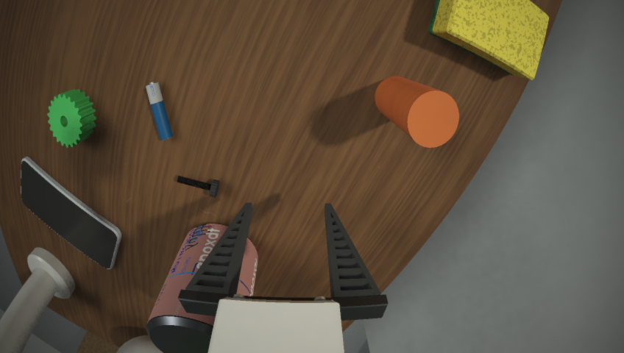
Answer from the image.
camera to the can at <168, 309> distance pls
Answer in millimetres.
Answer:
Depth: 146 millimetres.
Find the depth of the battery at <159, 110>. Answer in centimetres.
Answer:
Around 17.9 centimetres.
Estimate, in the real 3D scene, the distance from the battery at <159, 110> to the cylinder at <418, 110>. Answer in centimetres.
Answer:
Looks like 17.6 centimetres.
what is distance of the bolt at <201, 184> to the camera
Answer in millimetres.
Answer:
Close to 209 millimetres.
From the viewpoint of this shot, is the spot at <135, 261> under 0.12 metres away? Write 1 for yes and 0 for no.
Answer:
0
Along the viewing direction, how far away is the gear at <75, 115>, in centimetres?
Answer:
It's roughly 16.3 centimetres from the lens.
